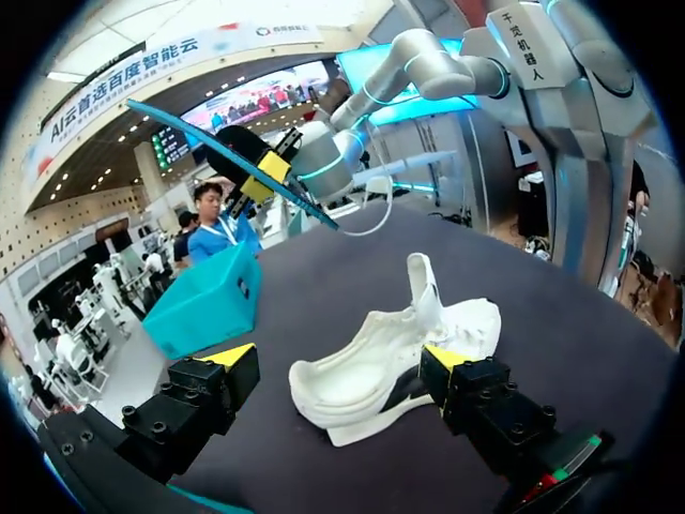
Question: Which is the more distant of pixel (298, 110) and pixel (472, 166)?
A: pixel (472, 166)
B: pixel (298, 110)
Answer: B

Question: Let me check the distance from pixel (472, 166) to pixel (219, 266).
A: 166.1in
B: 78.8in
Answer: B

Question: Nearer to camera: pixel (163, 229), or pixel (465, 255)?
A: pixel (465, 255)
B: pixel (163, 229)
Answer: A

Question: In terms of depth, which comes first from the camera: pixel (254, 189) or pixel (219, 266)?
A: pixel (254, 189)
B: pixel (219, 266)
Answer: A

